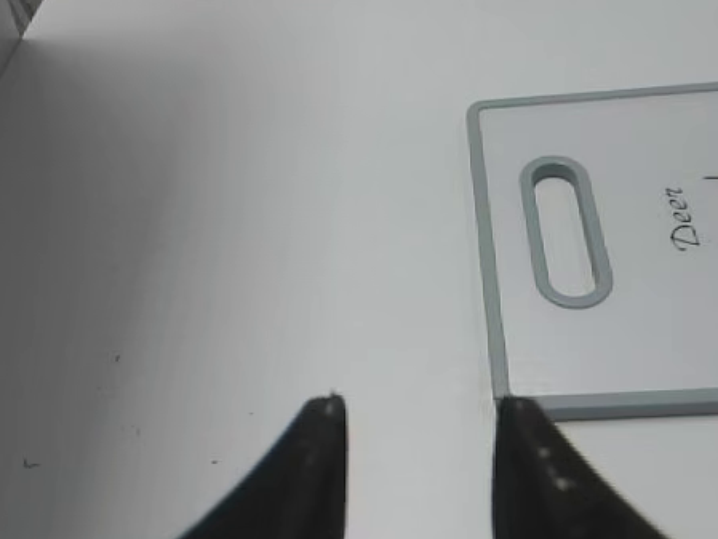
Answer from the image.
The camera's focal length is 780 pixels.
<question>Compared with the board at (x=626, y=368), is the slot handle at (x=565, y=227) farther from the camera?</question>
<answer>yes</answer>
<question>In the actual world, the slot handle at (x=565, y=227) is how far from the spot at (x=429, y=397)? A rough figure will do.</question>
<answer>approx. 129 mm</answer>
<question>Checking: how far is the board at (x=626, y=368) from the spot at (x=115, y=341)? A rough figure will do.</question>
<answer>approx. 263 mm</answer>
<question>Is the camera more than 200 mm away from the spot at (x=429, y=397)?</question>
<answer>yes</answer>
<question>how far is the spot at (x=706, y=213) from the spot at (x=82, y=130) in real life
A rough figure will do.</question>
<answer>approx. 400 mm</answer>
<question>What's the distance to the spot at (x=587, y=431) from the camera position? A rough figure will do.</question>
<answer>approx. 364 mm</answer>
<question>Depth to the spot at (x=82, y=130), please. A rough figure will do.</question>
<answer>approx. 541 mm</answer>
